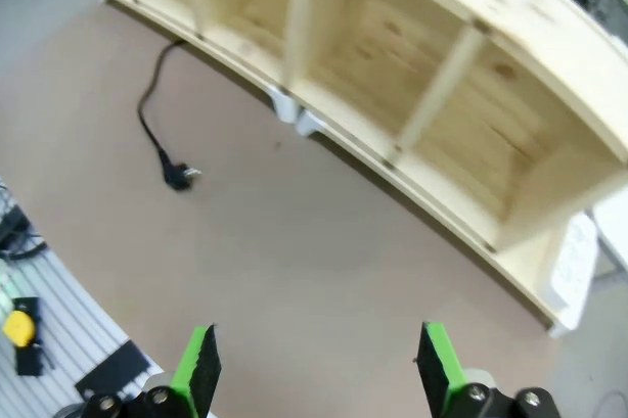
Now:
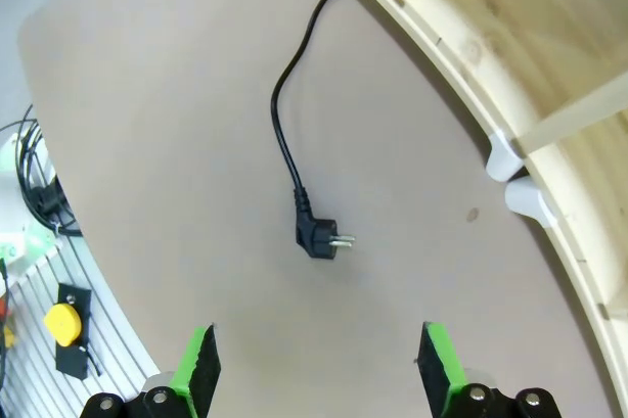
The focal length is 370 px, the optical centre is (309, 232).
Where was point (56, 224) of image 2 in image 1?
[7, 252]
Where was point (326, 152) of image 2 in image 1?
[175, 134]
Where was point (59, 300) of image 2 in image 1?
[14, 310]
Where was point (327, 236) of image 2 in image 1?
[182, 173]
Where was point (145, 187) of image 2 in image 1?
[69, 183]
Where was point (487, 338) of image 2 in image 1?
[313, 216]
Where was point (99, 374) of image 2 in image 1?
[53, 369]
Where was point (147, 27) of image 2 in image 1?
[58, 93]
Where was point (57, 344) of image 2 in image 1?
[15, 347]
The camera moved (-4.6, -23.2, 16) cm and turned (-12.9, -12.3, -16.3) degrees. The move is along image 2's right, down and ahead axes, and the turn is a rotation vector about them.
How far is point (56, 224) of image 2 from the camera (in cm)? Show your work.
Match in image 1: (7, 252)
Lens distortion: too large to triangulate
Depth ~ 48.5 cm
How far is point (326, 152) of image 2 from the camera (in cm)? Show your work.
Match in image 1: (175, 134)
Lens distortion: too large to triangulate
Depth ~ 35.8 cm
